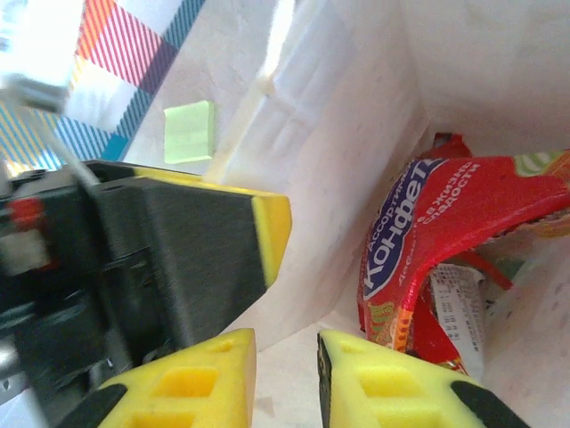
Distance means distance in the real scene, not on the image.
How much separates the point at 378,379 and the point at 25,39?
11.6 cm

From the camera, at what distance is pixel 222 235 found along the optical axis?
0.378 ft

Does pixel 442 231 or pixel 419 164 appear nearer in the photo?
pixel 442 231

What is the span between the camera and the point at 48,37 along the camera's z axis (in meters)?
0.090

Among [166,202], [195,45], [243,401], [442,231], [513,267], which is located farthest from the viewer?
[195,45]

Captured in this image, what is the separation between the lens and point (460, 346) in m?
0.204

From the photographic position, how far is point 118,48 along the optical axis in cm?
51.2

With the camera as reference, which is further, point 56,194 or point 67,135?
point 67,135

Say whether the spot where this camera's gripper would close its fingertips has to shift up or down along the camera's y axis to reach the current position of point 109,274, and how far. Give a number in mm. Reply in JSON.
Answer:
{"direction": "up", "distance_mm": 18}

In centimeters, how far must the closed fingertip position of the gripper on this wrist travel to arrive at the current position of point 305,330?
21.9

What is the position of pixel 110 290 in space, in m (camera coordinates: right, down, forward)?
(-0.050, 0.022, 0.103)

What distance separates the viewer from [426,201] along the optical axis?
0.631 ft

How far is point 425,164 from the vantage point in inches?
8.35

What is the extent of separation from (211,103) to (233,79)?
44mm

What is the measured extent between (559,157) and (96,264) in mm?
181

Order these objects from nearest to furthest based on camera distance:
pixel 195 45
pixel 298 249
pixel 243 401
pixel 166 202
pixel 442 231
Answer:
1. pixel 243 401
2. pixel 166 202
3. pixel 442 231
4. pixel 298 249
5. pixel 195 45

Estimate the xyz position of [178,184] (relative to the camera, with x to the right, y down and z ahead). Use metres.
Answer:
(-0.031, -0.009, 0.106)

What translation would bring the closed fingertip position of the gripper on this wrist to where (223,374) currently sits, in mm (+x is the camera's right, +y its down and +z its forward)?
(-13, -4, -25)

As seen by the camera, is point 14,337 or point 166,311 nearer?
point 14,337

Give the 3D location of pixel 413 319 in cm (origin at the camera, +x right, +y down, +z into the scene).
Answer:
(8.0, 6.3, 20.9)

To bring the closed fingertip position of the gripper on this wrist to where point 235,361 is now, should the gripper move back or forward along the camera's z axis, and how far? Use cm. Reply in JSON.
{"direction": "back", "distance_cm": 2.1}

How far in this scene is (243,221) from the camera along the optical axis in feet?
0.389

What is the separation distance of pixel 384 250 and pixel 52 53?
19.0cm

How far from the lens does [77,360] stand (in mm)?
88

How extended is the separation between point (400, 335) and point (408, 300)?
0.062 feet

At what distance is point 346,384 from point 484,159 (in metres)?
0.156

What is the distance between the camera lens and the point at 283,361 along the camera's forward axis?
0.748 ft
